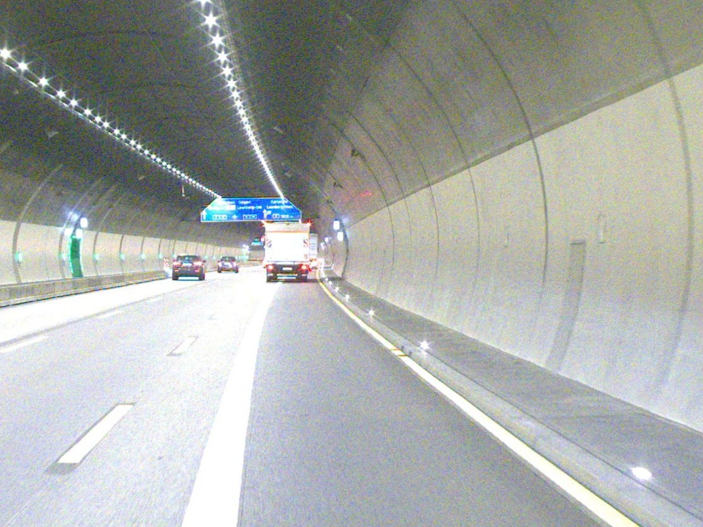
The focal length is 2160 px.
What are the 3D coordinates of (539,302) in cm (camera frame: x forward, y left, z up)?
(3112, -270, -56)

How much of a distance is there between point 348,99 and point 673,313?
40469 millimetres

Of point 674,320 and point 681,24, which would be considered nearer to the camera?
point 681,24

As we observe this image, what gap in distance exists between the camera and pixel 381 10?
3812 cm

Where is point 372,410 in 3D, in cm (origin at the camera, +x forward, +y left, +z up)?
(2105, -21, -143)

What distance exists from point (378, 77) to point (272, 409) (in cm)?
2815

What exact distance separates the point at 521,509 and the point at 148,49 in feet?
195

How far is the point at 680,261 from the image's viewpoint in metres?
20.4

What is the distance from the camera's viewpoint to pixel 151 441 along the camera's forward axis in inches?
684

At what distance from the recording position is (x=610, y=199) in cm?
2501

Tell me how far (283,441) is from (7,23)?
1657 inches

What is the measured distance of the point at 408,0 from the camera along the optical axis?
34.2 m

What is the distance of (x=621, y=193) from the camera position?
24054 mm

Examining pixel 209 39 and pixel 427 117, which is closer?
pixel 427 117

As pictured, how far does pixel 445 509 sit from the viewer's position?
42.7ft

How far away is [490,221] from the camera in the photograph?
4028cm

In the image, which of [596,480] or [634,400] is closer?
[596,480]

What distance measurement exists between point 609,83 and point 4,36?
39.2 meters

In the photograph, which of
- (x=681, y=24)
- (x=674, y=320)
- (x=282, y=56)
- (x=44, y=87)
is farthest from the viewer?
(x=44, y=87)

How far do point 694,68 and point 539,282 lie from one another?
42.8 feet

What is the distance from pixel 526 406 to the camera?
2081cm

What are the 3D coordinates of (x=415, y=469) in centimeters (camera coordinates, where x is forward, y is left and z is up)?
(1525, -45, -144)

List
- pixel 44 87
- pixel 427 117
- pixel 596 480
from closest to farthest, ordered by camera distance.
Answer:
pixel 596 480 → pixel 427 117 → pixel 44 87
